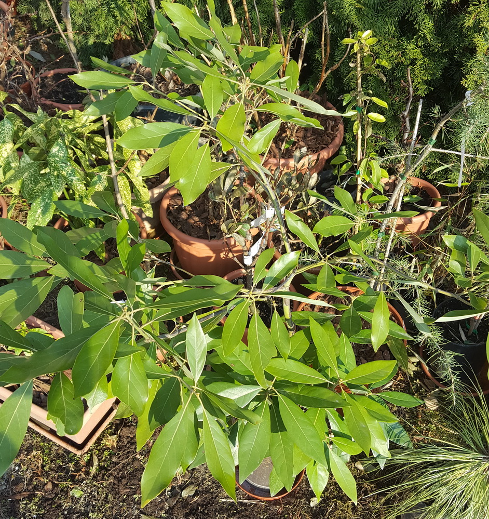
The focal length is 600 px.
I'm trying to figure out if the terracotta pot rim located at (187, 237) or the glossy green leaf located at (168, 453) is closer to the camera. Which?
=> the glossy green leaf
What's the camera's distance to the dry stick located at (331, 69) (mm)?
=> 1467 millimetres
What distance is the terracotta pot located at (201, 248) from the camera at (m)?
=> 1.412 metres
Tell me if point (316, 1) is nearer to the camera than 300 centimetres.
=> yes
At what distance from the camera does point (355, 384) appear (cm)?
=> 93.2 centimetres
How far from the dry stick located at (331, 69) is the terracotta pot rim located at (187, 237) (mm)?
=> 544 millimetres
